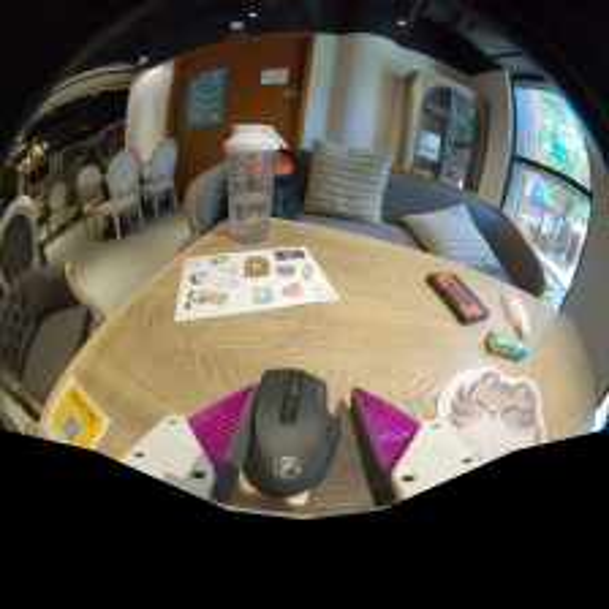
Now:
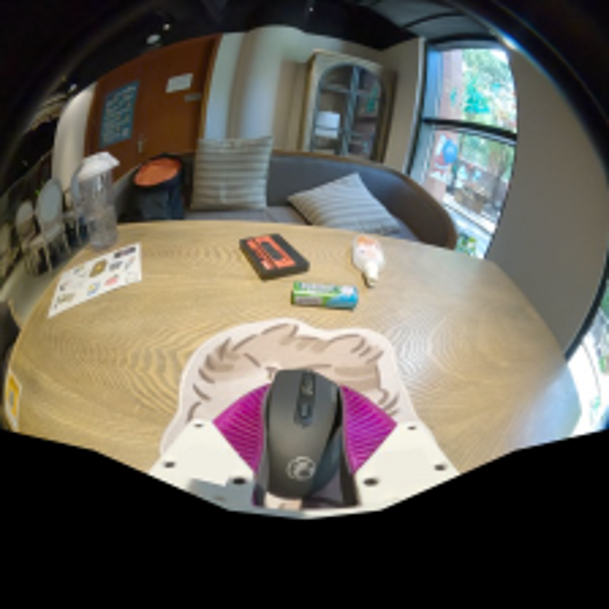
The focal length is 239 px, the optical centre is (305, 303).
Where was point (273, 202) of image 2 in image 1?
[387, 219]
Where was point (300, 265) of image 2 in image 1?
[484, 313]
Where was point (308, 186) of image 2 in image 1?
[421, 209]
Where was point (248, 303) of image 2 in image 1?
[461, 348]
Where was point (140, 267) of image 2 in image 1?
[328, 282]
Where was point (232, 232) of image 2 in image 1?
[405, 259]
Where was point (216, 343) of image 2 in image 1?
[454, 389]
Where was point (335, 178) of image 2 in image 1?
[446, 206]
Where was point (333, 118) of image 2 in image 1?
[434, 140]
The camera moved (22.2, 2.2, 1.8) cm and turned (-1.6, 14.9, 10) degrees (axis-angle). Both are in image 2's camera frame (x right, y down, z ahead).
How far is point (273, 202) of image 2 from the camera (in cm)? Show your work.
Match in image 1: (387, 219)
Lens distortion: too large to triangulate
Depth by eye ≈ 126.4 cm
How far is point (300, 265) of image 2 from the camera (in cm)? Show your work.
Match in image 1: (484, 313)
Lens distortion: too large to triangulate
Depth by eye ≈ 36.9 cm
